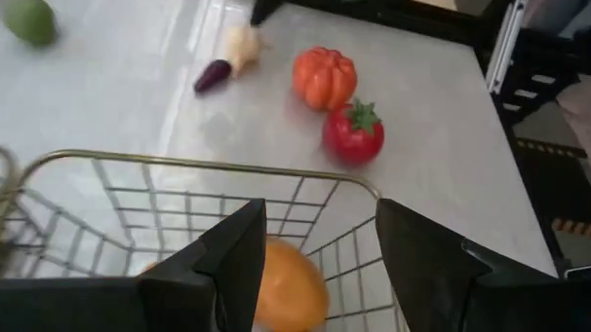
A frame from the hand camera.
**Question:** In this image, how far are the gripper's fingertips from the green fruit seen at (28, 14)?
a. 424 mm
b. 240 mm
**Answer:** a

